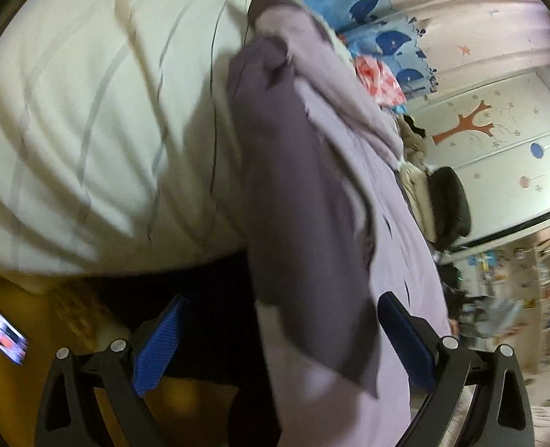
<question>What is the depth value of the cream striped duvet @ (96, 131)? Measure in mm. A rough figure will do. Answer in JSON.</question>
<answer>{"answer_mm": 94}</answer>
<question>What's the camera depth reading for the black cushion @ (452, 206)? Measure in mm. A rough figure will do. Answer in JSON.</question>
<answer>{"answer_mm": 667}</answer>
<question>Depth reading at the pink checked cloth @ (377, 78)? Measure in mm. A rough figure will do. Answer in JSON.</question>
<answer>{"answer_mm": 876}</answer>
